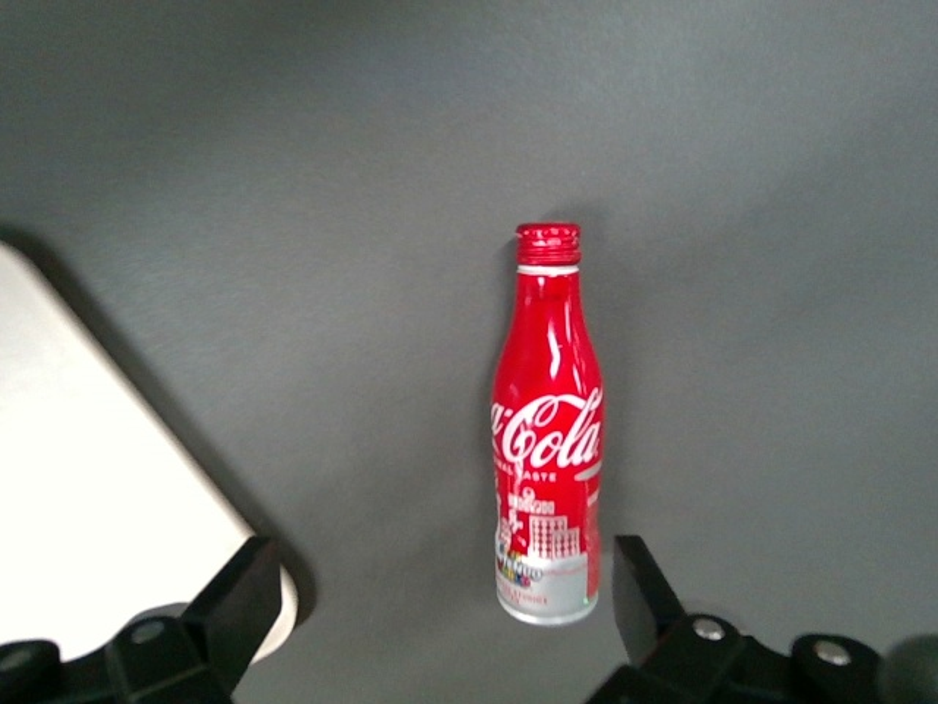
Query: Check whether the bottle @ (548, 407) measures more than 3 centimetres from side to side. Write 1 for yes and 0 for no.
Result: 1
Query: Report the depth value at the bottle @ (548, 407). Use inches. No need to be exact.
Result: 9 inches or so.
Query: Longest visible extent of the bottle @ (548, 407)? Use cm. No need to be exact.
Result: Best guess, 18 centimetres.
